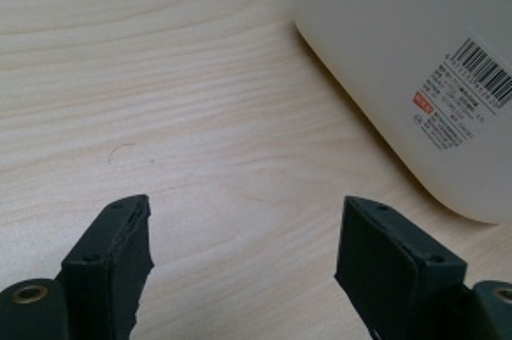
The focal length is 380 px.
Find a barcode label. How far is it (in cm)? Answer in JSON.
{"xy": [491, 77], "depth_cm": 12.3}
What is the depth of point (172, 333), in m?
0.127
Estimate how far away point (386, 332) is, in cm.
8.1
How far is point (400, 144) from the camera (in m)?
0.166
